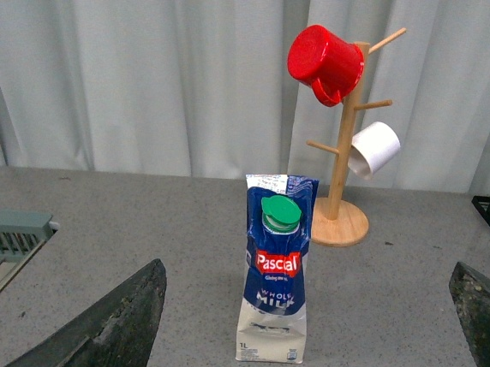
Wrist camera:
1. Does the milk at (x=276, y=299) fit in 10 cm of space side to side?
yes
